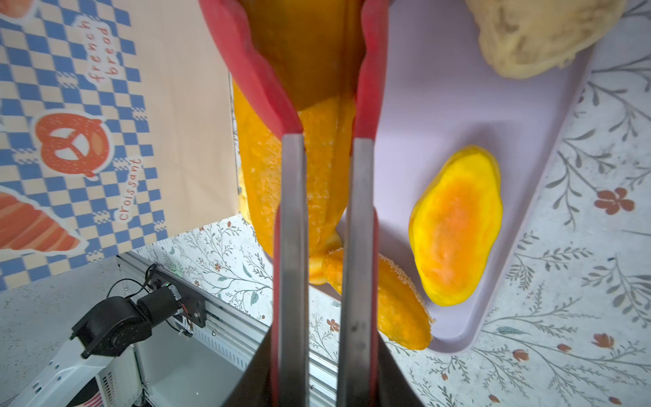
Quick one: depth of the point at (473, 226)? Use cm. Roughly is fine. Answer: 17 centimeters
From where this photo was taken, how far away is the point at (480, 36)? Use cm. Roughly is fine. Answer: 15 centimeters
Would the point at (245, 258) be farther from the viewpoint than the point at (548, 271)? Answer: Yes
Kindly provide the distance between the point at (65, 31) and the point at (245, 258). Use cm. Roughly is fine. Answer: 30 centimeters
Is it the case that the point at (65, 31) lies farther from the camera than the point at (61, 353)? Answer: No
